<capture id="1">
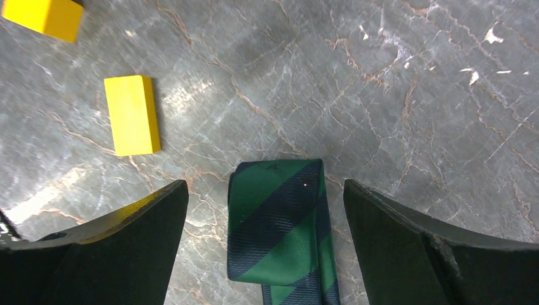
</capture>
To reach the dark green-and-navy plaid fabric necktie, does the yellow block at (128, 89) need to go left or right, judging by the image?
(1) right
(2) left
1
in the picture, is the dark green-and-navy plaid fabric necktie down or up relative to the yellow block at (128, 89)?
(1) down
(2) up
1
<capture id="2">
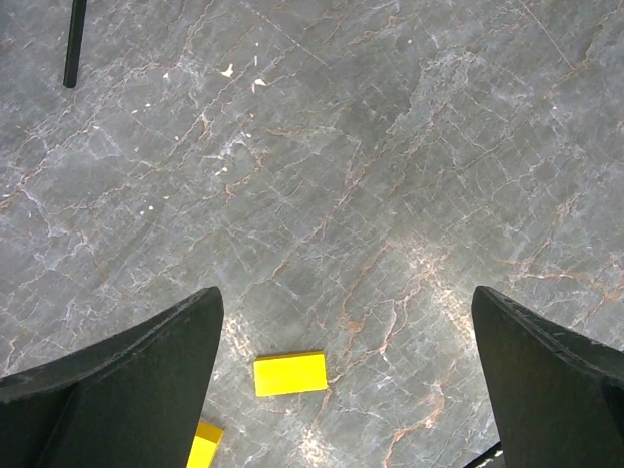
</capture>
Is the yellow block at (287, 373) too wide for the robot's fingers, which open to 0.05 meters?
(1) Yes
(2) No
2
